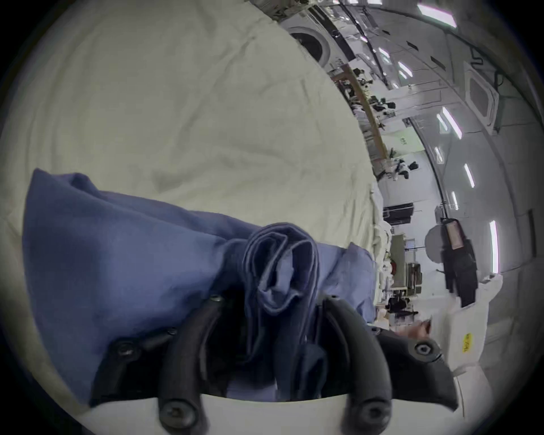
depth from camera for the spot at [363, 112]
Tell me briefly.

Roughly 316 centimeters.

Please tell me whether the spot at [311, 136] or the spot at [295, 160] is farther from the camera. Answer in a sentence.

It would be the spot at [311, 136].

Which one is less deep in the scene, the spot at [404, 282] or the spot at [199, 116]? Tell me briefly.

The spot at [199, 116].

